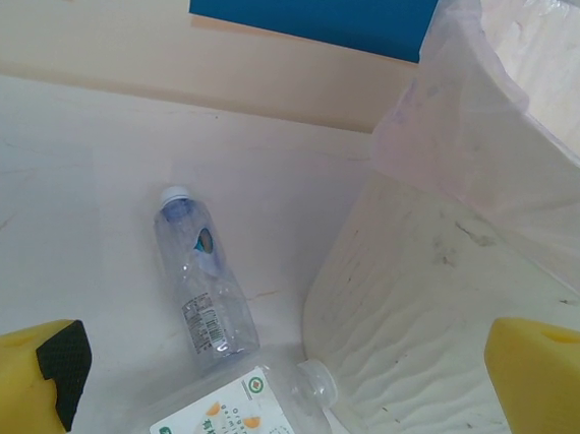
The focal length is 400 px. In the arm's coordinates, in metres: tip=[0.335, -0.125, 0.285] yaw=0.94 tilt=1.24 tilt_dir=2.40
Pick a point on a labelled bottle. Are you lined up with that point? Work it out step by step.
Labelled bottle: pixel (244, 410)
Spot straight below the gripper: below the image
Error right in the image ≈ 0.036 m
Error up in the image ≈ 0.045 m
Image right, in the arm's axes = (cos(yaw), sin(yaw)) = (cos(0.94), sin(0.94)) = (0.590, 0.808)
Image up, in the arm's axes = (-sin(yaw), cos(yaw)) = (-0.808, 0.590)
Move = error right · image right + error up · image up = 0.036 · (0.590, 0.808) + 0.045 · (-0.808, 0.590) = (-0.015, 0.056) m
Target = tip + move = (0.335, -0.125) + (-0.015, 0.056) = (0.320, -0.069) m
Distance to move = √((-0.015)² + 0.056²) = 0.058 m
Lined up (within 0.02 m)? 0.058 ≥ 0.02, so no
